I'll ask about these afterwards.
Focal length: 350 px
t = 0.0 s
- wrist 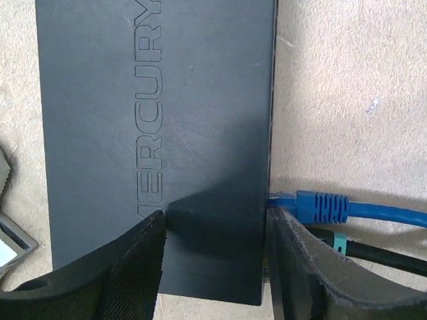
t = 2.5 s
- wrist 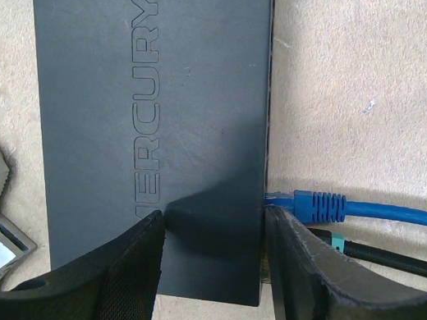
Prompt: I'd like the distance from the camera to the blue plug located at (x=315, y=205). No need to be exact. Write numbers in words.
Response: fifteen centimetres

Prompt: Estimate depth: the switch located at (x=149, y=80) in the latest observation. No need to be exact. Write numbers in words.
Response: fourteen centimetres

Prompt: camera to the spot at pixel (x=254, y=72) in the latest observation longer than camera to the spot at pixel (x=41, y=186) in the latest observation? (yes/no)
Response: no

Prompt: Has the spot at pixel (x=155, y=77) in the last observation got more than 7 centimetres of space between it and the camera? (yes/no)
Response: yes

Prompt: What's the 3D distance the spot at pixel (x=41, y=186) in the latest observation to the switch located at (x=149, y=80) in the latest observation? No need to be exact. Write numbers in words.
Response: ten centimetres

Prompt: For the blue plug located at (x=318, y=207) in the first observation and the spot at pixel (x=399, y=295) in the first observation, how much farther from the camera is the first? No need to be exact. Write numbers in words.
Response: eight centimetres

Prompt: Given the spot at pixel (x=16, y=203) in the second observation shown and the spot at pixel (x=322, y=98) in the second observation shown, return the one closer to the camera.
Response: the spot at pixel (x=322, y=98) in the second observation shown

